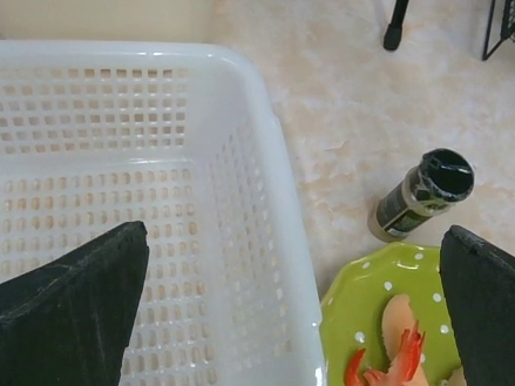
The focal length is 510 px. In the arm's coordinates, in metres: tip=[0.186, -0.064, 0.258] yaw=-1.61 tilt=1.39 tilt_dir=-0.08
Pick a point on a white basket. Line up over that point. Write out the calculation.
White basket: at (19, 79)
Where the gripper would land: (209, 365)
Gap right in the image ≈ -0.145 m
Gap up in the image ≈ 0.158 m
Image right, in the arm's axes = (cos(yaw), sin(yaw)) = (cos(-1.61), sin(-1.61)) = (-0.039, -0.999)
Image up, in the arm's axes = (-sin(yaw), cos(yaw)) = (0.999, -0.039)
Move = gap right * image right + gap up * image up = -0.145 * (-0.039, -0.999) + 0.158 * (0.999, -0.039) = (0.163, 0.139) m
New position = tip + move = (0.186, -0.064) + (0.163, 0.139) = (0.349, 0.075) m
Distance to move = sqrt(0.163^2 + 0.139^2) = 0.214 m
Lined up already (within 0.02 m)? 0.214 >= 0.02, so no
